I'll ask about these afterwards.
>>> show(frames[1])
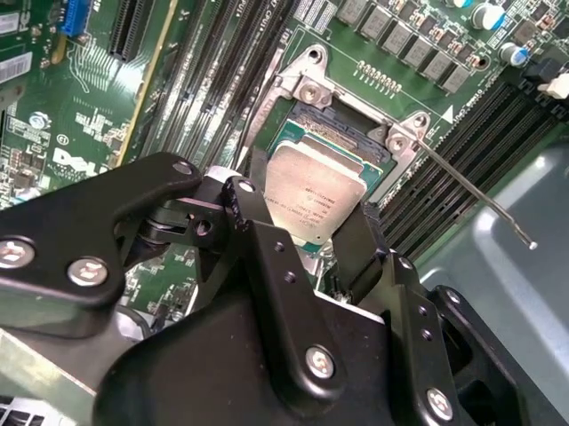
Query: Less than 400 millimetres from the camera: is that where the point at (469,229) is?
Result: yes
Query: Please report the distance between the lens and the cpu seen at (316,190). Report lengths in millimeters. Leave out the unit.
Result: 146
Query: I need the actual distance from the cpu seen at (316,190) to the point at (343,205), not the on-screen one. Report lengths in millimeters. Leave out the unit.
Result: 14
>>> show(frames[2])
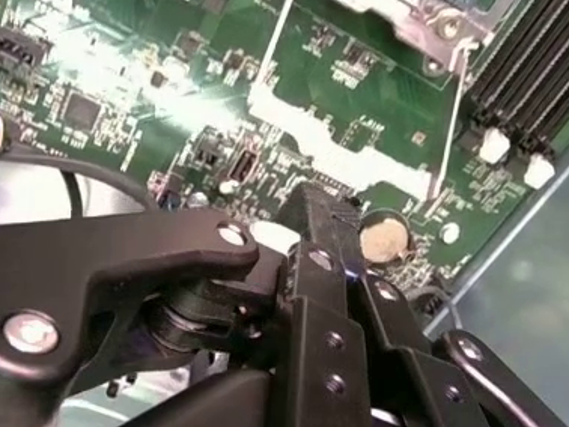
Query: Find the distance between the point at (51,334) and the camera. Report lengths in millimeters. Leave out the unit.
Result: 70
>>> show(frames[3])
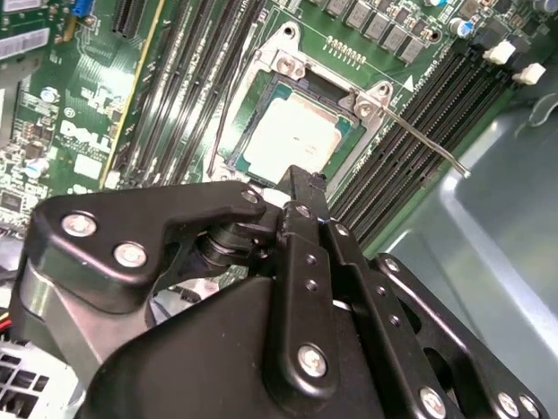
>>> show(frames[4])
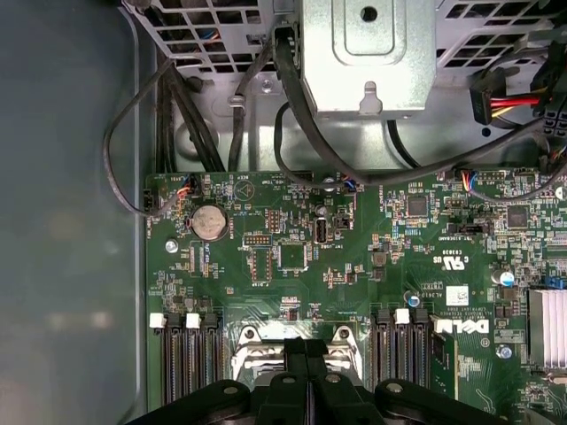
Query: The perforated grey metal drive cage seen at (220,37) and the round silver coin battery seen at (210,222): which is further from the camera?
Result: round silver coin battery
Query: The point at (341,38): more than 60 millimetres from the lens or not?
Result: yes
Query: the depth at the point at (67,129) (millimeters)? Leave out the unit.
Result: 145
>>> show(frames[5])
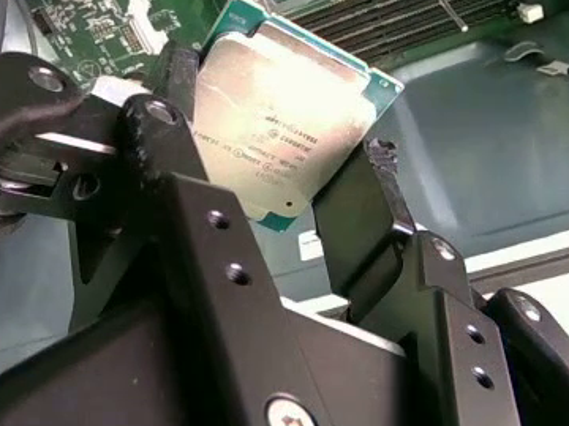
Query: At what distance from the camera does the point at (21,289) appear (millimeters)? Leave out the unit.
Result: 309
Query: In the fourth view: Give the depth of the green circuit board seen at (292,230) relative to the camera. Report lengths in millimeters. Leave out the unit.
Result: 209
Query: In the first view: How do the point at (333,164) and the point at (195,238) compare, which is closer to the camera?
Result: point at (195,238)
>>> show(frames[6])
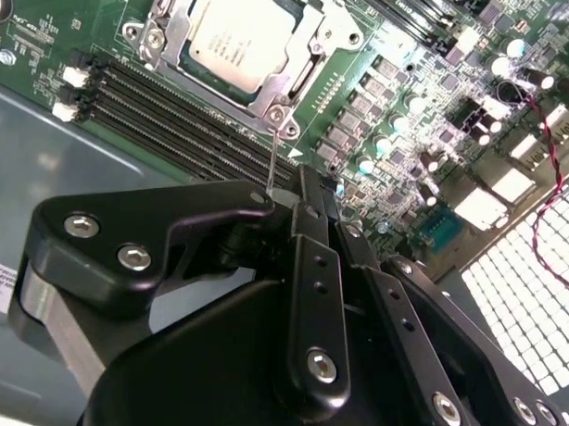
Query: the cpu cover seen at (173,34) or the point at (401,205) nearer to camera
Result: cpu cover seen at (173,34)
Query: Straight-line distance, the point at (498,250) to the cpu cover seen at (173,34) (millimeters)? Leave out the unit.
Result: 194
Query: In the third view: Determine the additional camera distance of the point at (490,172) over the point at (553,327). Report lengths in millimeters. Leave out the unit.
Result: 58
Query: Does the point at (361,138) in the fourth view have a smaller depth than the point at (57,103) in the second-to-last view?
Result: no
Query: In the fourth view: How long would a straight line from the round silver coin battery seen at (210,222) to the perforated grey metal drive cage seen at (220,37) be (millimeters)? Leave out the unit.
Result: 99
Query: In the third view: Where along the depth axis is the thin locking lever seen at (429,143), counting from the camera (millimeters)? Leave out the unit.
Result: 183
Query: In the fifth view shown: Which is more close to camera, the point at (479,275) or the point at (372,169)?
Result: point at (372,169)
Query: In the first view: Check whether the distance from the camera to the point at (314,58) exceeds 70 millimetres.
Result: yes
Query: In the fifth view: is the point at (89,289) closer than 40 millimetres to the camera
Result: no
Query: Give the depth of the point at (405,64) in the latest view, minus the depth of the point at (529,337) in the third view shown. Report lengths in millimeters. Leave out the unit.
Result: 47
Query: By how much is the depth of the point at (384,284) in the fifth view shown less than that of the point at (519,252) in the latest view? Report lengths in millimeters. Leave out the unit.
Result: 50
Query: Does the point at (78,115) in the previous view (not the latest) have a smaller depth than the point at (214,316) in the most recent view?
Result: no
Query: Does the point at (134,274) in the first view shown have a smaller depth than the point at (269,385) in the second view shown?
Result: no
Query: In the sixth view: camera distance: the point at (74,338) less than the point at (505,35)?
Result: yes
